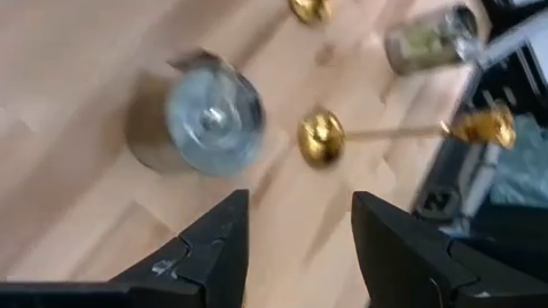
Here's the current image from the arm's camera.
[request] Work out how far the point at (182,47) is from the point at (267,125).
Options: 6 centimetres | 12 centimetres
[reply] 12 centimetres
[request] From the camera, how far is the point at (282,70)?
Options: 40 centimetres | 74 centimetres
[reply] 40 centimetres
[request] In terms of distance from the camera, does the point at (267,125) exceed the point at (182,47)?
Options: Yes | No
[reply] Yes
[request] Judging by depth only, is the point at (493,45) nearer to the viewer than the point at (310,261)?
Options: Yes | No
[reply] No
[request] Which one is closer to the lens, the point at (323,143) or the point at (472,83), in this image?
Options: the point at (323,143) | the point at (472,83)
[reply] the point at (323,143)
